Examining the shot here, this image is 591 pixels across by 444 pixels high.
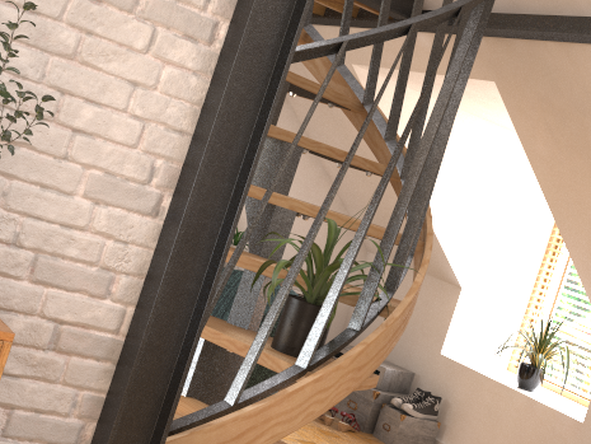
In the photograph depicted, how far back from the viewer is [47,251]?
262 cm

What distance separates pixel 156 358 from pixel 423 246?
1469mm

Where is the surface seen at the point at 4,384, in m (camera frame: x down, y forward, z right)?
(0.37, 2.63, -0.65)

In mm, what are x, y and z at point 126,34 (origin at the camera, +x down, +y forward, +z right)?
(-422, 2611, -378)

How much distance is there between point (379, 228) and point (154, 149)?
145cm

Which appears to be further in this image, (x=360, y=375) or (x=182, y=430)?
(x=360, y=375)

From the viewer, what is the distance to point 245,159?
2739mm

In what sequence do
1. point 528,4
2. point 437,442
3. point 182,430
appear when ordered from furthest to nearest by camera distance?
point 437,442
point 528,4
point 182,430

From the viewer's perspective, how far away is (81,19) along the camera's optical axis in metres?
2.56

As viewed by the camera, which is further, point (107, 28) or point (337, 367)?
point (337, 367)

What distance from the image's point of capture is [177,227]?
2.66 meters

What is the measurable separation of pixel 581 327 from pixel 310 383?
14.7ft

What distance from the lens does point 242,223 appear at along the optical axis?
26.6 ft

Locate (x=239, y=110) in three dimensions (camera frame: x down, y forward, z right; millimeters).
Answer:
(-267, 2722, -131)

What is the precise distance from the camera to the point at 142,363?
2727 mm

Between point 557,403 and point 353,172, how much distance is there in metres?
2.18

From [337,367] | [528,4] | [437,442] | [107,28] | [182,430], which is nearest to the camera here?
[107,28]

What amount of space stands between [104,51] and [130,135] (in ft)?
0.65

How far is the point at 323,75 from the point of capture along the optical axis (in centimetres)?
487

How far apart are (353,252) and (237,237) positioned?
454cm

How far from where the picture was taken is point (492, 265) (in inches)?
299

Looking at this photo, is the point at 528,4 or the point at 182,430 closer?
the point at 182,430

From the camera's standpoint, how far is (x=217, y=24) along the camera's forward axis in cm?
271
